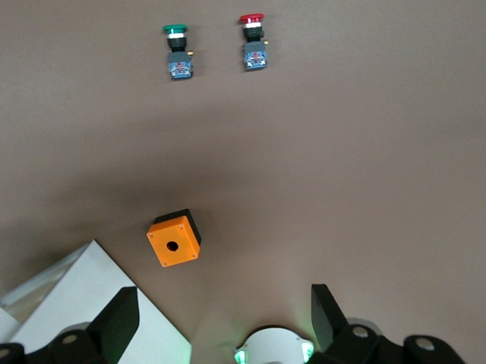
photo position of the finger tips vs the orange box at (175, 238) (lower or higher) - lower
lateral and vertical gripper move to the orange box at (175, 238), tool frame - 11.2 cm to the left, 8.4 cm down
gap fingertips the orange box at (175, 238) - 39.0 cm
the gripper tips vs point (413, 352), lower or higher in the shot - higher
